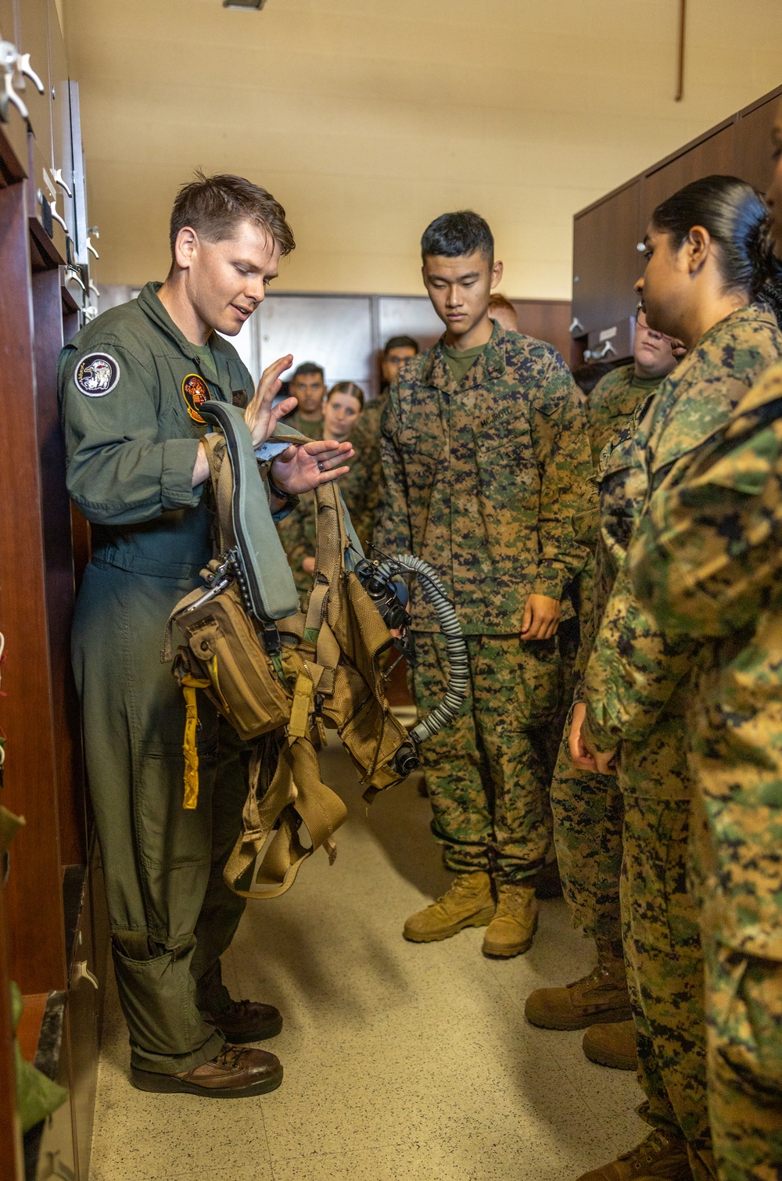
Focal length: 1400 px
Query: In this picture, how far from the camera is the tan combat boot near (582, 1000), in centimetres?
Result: 276.3 cm
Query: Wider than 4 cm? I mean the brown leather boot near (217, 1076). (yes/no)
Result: yes
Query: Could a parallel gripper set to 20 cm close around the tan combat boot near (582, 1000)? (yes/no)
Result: yes
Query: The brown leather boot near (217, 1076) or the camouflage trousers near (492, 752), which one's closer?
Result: the brown leather boot
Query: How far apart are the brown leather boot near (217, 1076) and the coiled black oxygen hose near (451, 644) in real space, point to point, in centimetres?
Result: 90.6 cm
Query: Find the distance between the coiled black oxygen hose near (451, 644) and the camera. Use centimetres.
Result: 245.8 cm
